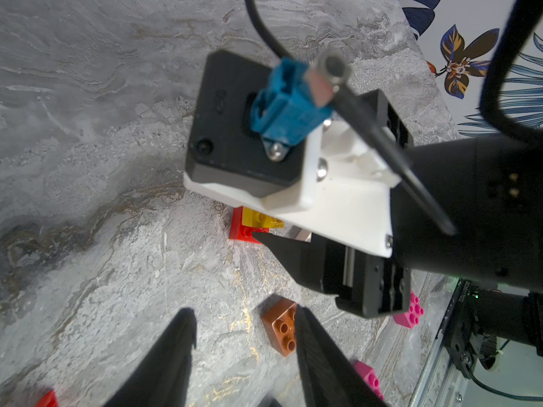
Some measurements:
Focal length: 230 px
- What is the distance between the camera and the surface at (165, 111) (metres)?
= 0.190
- What depth does the camera see the surface at (128, 268) at (metres)?
= 0.163
- The surface at (391, 351) or the surface at (50, 268): which one is nearer the camera?
= surface at (50, 268)
- Distance from the surface at (369, 200) to the surface at (391, 351) (metres)?
= 0.300
